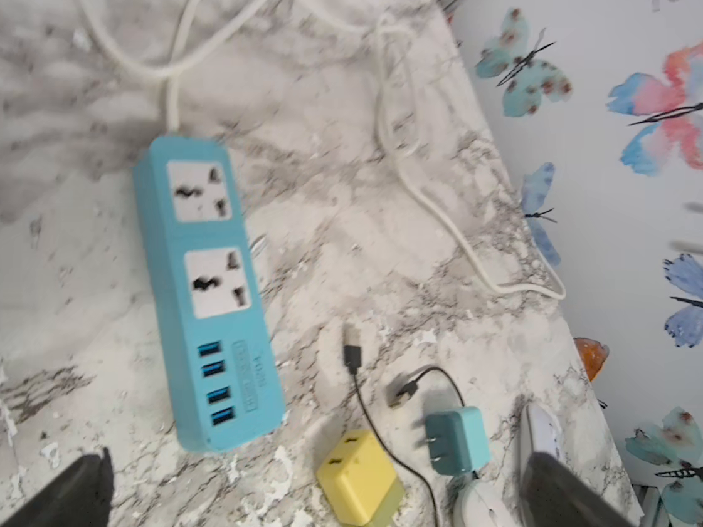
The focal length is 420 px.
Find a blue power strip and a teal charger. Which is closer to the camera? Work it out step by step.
Blue power strip: at (226, 389), depth ≈ 22.0 cm
Teal charger: at (456, 436), depth ≈ 32.0 cm
Comparison: 22.0 < 32.0
Closer to the camera: blue power strip
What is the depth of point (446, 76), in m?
0.566
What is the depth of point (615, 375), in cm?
59.9
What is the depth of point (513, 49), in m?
0.632
